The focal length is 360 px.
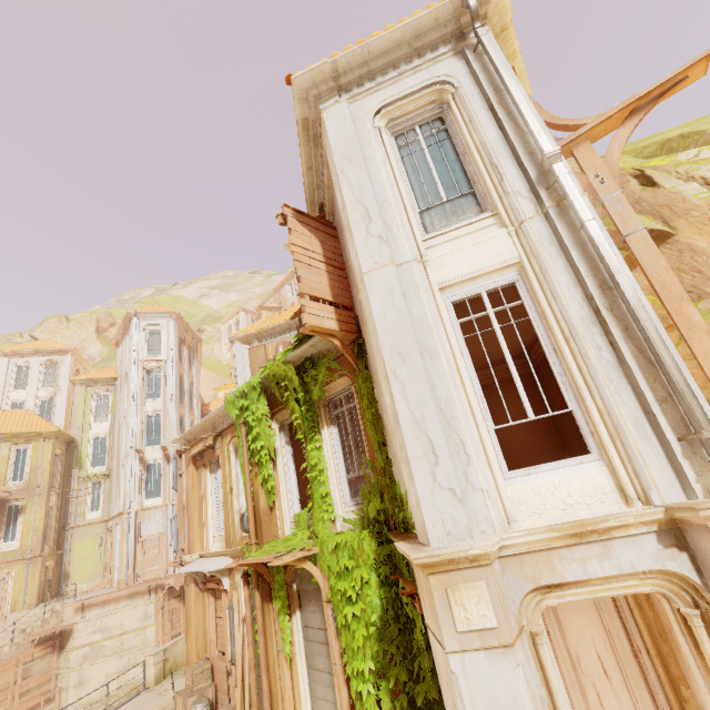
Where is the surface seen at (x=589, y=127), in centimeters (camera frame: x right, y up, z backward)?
(348, 338, -527)

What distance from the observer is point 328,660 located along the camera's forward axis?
8.06 m

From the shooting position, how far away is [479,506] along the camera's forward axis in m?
4.21

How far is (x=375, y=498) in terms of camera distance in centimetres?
706

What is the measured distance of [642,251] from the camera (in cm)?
467

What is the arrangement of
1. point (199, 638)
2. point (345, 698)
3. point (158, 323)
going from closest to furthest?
point (345, 698)
point (199, 638)
point (158, 323)

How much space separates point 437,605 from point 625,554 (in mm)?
2034

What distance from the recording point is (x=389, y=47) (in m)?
6.60

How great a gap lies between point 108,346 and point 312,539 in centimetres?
5638

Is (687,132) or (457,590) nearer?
(457,590)

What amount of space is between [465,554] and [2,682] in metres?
26.8

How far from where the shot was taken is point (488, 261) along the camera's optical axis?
5.27 metres

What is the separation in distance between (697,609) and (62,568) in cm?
3595

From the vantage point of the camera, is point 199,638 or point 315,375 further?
point 199,638

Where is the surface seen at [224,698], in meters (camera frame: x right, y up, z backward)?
(-3.88, -10.21, -10.55)

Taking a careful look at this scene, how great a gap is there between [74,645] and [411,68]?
3049 cm

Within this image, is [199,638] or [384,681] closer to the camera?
[384,681]

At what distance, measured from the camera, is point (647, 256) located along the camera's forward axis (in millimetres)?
4629

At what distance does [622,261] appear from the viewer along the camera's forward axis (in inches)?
175

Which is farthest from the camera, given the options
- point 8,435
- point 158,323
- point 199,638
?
point 158,323

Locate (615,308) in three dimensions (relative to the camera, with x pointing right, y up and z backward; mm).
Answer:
(3160, 559, -4312)

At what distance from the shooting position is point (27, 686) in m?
18.3

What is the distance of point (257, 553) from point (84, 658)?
67.5 ft
